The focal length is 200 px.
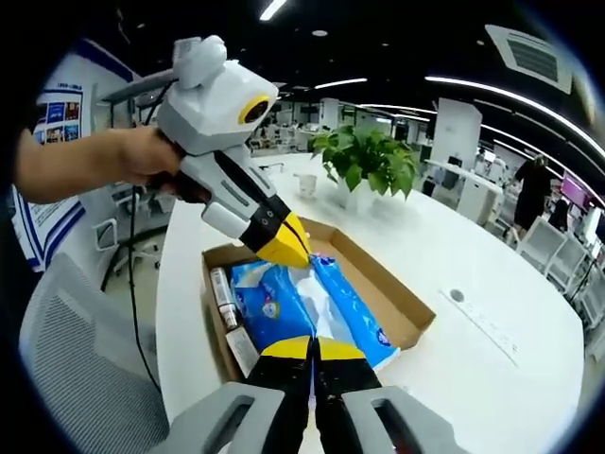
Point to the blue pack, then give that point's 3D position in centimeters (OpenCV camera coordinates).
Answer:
(284, 303), at (-2.0, 4.3, 13.6)

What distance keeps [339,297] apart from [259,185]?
11.2 cm

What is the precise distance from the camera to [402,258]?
1.561 feet

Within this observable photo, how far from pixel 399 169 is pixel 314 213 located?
0.306 metres

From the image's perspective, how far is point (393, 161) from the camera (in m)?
0.503

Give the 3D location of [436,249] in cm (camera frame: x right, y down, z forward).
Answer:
(37.3, 2.0, 51.9)

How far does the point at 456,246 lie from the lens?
1.776 feet

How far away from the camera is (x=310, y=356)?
93mm

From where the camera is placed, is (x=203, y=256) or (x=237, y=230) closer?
(x=237, y=230)

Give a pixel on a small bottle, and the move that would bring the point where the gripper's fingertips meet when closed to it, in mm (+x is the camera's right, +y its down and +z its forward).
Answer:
(219, 291), offset (-166, 28, 176)

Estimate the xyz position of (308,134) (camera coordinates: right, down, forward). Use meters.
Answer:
(-0.096, -3.217, 5.373)

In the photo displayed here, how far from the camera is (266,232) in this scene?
0.140 meters

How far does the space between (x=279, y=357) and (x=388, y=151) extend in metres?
0.612

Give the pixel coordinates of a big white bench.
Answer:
(492,378)

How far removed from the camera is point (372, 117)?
532.7cm

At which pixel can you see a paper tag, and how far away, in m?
[243,352], 0.202 m

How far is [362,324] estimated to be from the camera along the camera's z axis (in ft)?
0.429

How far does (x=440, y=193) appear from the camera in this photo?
3.581 metres

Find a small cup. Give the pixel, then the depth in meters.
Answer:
[306,184], 0.738 meters

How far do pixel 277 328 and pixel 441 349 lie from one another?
1.017ft

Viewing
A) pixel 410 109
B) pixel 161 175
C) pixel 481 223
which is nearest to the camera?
pixel 161 175

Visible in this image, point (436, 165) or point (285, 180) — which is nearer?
point (285, 180)
